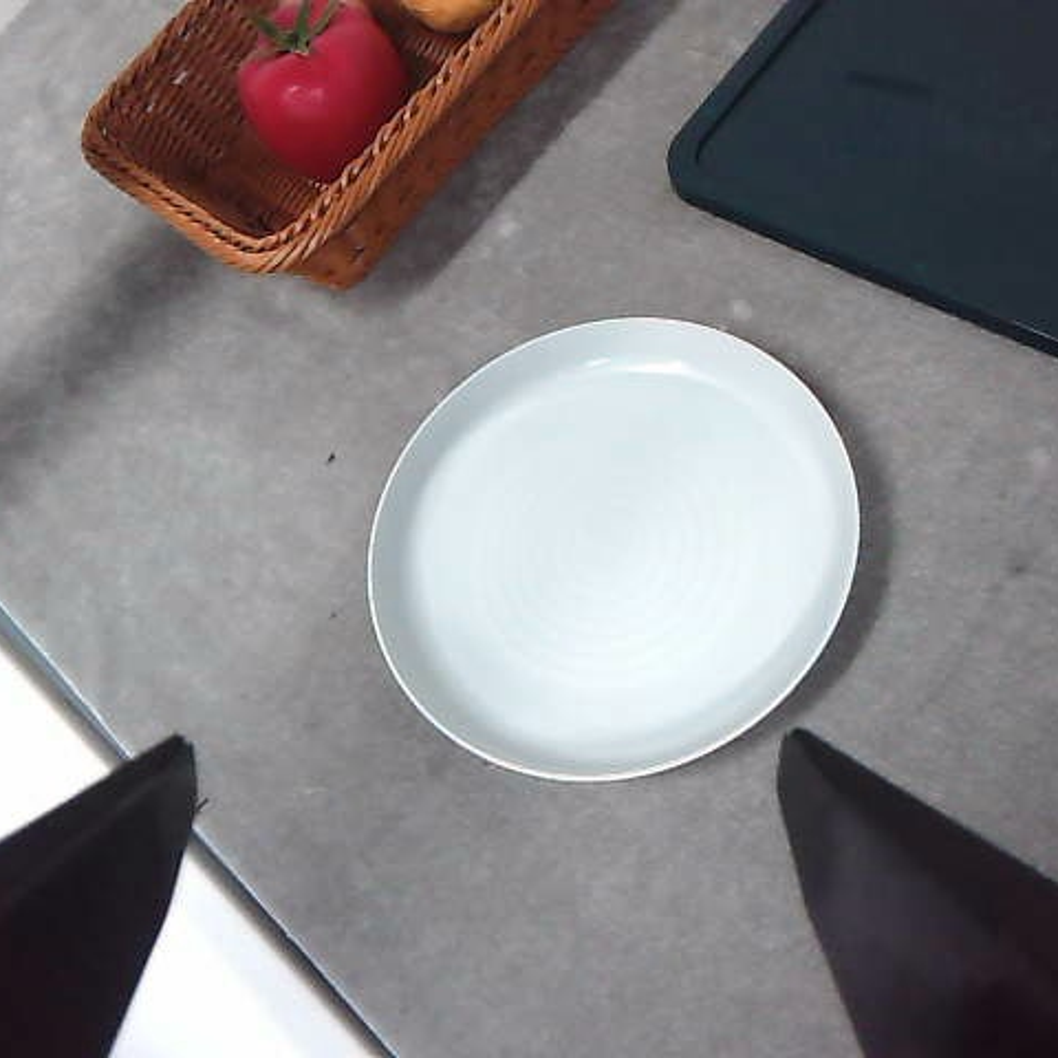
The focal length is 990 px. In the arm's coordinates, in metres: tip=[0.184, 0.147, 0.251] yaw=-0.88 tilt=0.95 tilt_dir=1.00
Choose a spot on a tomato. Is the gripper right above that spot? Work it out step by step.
Tomato: at (320, 87)
Spot straight below the gripper: (764, 963)
Gap right in the image ≈ -0.142 m
Gap up in the image ≈ 0.365 m
Image right, in the arm's axes = (cos(yaw), sin(yaw)) = (cos(-0.88), sin(-0.88)) = (0.637, -0.771)
Image up, in the arm's axes = (-sin(yaw), cos(yaw)) = (0.771, 0.637)
Move = gap right × image right + gap up × image up = -0.142 × (0.637, -0.771) + 0.365 × (0.771, 0.637) = (0.191, 0.342) m
Target = tip + move = (0.184, 0.147) + (0.191, 0.342) = (0.375, 0.489) m
Length of the move = √(0.191² + 0.342²) = 0.392 m
Lined up (within 0.02 m)? 0.392 ≥ 0.02, so no
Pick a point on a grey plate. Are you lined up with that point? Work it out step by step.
Grey plate: at (613, 554)
Spot straight below the gripper: (764, 963)
Gap right in the image ≈ -0.036 m
Gap up in the image ≈ 0.143 m
Image right, in the arm's axes = (cos(yaw), sin(yaw)) = (cos(-0.88), sin(-0.88)) = (0.637, -0.771)
Image up, in the arm's axes = (-sin(yaw), cos(yaw)) = (0.771, 0.637)
Move = gap right × image right + gap up × image up = -0.036 × (0.637, -0.771) + 0.143 × (0.771, 0.637) = (0.087, 0.119) m
Target = tip + move = (0.184, 0.147) + (0.087, 0.119) = (0.271, 0.266) m
Length of the move = √(0.087² + 0.119²) = 0.147 m
Lined up (within 0.02 m)? 0.147 ≥ 0.02, so no
